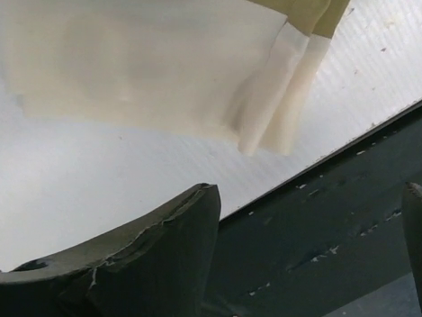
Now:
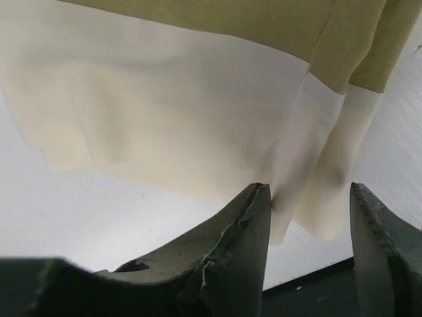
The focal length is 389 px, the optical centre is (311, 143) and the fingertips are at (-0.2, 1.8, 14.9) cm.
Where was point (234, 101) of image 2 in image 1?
[225, 45]
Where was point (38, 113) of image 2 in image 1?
[32, 59]
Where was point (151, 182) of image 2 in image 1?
[134, 122]
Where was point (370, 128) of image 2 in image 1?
[322, 65]
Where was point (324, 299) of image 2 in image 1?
[271, 220]
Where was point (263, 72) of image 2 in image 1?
[251, 22]
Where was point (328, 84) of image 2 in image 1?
[301, 31]
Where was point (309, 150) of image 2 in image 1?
[279, 83]
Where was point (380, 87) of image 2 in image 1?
[330, 35]
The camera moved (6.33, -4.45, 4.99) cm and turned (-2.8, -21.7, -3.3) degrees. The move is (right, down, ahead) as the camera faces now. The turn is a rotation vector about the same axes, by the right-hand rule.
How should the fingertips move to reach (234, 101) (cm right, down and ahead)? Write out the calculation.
Match in image 1: (225, 45)
Lens distortion: small
With the camera's turn undone = (225, 45) rotated by (2.8, 21.7, 3.3) degrees = (380, 25)
Disparity in x = 380 - 234 = 146 px
Pixels from centre = 380 - 311 = 69 px
Depth = (focal length * move right - pixels from centre * move ahead) / disparity = (389 * 6.33 - 69 * 4.99) / 146 = (2462.37 - 344.31) / 146 = 2118.06 / 146 = 14.5 cm
Right of the camera = (x - centre x) * depth / focal length = (234 - 311) * 14.5 / 389 = -2.9 cm
Down from the camera = (y - centre y) * depth / focal length = (101 - 143) * 14.5 / 389 = -1.6 cm
Offset = (right, down, depth) - fingertips = (-2.9, -1.6, 14.5) - (-0.2, 1.8, 14.9) = (-2.7, -3.4, -0.4) cm
Would the fingertips close on that exact spot? no
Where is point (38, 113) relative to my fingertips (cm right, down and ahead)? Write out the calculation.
Match in image 1: (32, 59)
Lens distortion: small
With the camera's turn undone = (32, 59) rotated by (2.8, 21.7, 3.3) degrees = (217, 44)
Disparity in x = 217 - 38 = 179 px
Pixels from centre = 217 - 311 = -94 px
Depth = (focal length * move right - pixels from centre * move ahead) / disparity = (389 * 6.33 - (-94) * 4.99) / 179 = (2462.37 - (-469.06)) / 179 = 2931.43 / 179 = 16.4 cm
Right of the camera: about -11.7 cm
Down from the camera: about -1.2 cm
Offset = (right, down, depth) - fingertips = (-11.7, -1.2, 16.4) - (-0.2, 1.8, 14.9) = (-11.5, -3.0, 1.5) cm
Would the fingertips close on that exact spot? no
